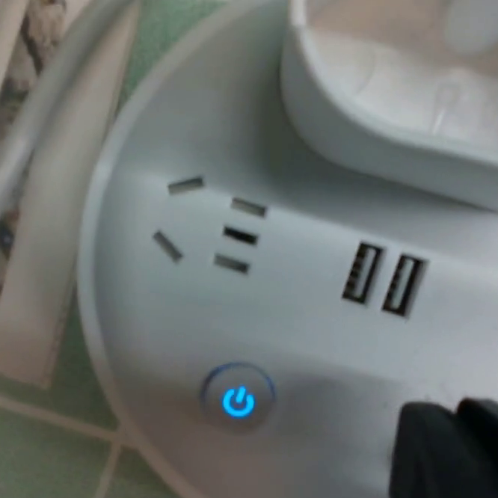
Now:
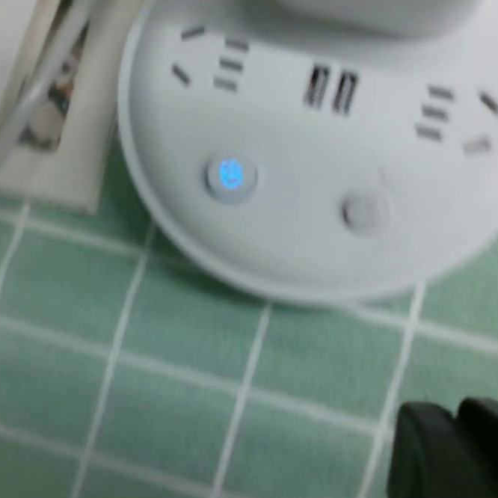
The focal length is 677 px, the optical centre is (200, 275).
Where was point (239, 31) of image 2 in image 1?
[254, 188]
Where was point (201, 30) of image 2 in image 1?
[198, 181]
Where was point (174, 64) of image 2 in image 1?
[157, 230]
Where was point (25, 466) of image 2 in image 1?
out of view
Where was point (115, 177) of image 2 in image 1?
[78, 340]
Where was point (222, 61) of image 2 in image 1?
[228, 230]
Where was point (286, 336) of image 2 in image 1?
out of view
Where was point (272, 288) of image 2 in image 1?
out of view
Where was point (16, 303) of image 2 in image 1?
out of view
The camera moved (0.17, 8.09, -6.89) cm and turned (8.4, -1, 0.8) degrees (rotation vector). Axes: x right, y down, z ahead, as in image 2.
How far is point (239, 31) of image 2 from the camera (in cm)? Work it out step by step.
In image 1: (254, 188)
Lens distortion: small
Corrected for the turn = (254, 188) rotated by (-8.4, 1, -0.8) degrees = (265, 287)
Parallax in y = 287 − 31 = 256 px
Pixels from centre = 287 − 275 = 12 px
Depth = (focal length × move down − pixels from centre × move ahead) / parallax = (677 × 8.09 − 12 × (-6.89)) / 256 = (5476.93 − (-82.68)) / 256 = 5559.61 / 256 = 21.7 cm
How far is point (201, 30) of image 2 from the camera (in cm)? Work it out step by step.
In image 1: (198, 181)
Lens distortion: small
Corrected for the turn = (198, 181) rotated by (-8.4, 1, -0.8) degrees = (209, 281)
Parallax in y = 281 − 30 = 251 px
Pixels from centre = 281 − 275 = 6 px
Depth = (focal length × move down − pixels from centre × move ahead) / parallax = (677 × 8.09 − 6 × (-6.89)) / 251 = (5476.93 − (-41.34)) / 251 = 5518.27 / 251 = 22.0 cm
